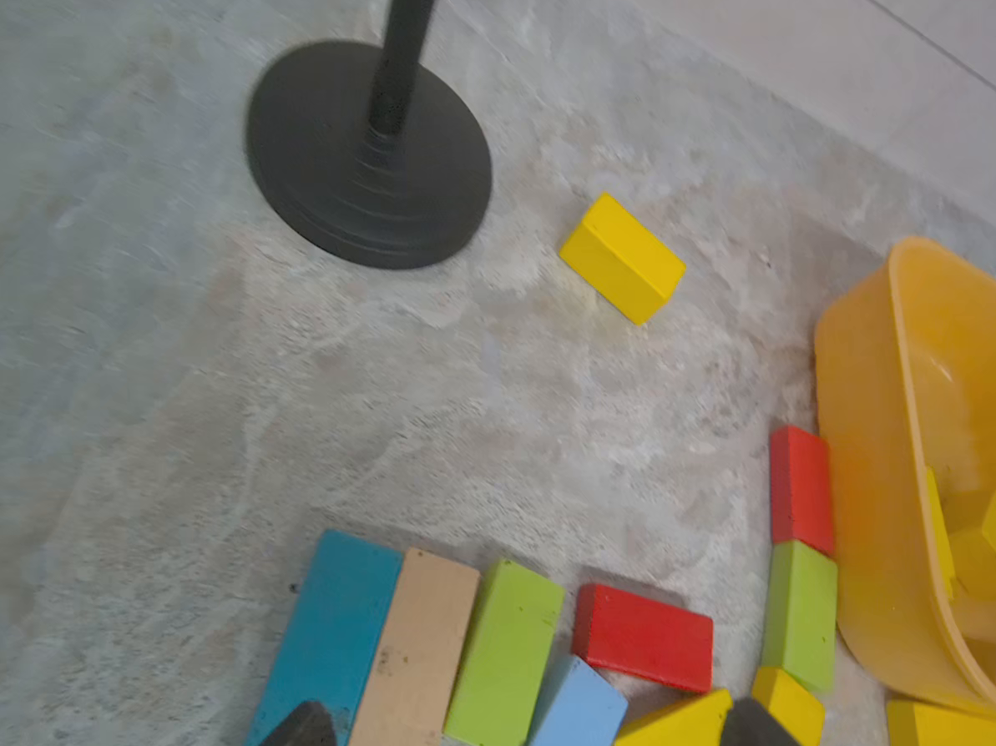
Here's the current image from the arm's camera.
Q1. Which side border of the image, right or left, has more space between it and the blue bar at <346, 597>?
A1. Right.

Q2. Sweeping a sheet leftward across the whole view, which ends up covered first: the yellow block at <618, 256> or the blue bar?
A2. The yellow block.

Q3. If both were identical tools, which would look larger to this wrist camera, the blue bar or the yellow block at <618, 256>?
A3. The blue bar.

